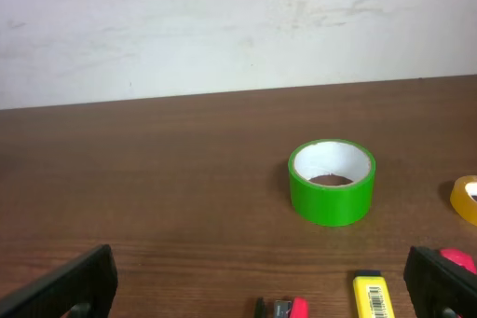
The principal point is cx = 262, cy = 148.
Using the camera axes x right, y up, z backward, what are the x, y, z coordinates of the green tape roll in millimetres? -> [68, -55, -293]
